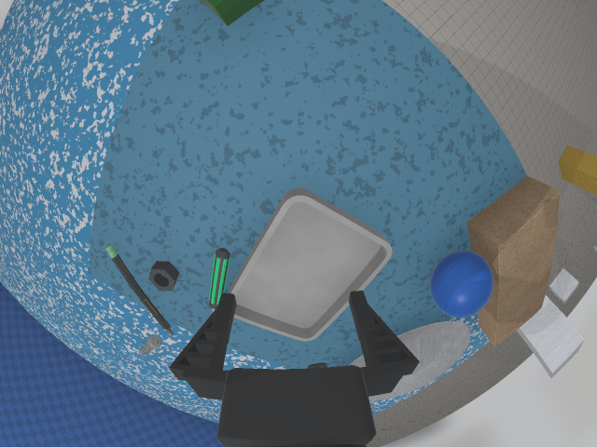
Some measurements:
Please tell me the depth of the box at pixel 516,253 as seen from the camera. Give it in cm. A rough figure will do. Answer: 16 cm.
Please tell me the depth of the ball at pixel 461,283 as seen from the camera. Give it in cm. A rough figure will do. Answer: 17 cm.
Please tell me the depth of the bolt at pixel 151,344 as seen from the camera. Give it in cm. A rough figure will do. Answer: 24 cm.
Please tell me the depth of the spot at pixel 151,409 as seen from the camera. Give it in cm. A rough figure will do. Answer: 35 cm.
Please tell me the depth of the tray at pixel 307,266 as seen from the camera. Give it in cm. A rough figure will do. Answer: 21 cm.
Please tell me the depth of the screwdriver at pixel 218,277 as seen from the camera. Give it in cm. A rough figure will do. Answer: 20 cm.
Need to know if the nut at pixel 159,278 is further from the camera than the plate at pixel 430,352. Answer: Nope.
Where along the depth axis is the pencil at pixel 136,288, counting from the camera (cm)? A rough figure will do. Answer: 21 cm.
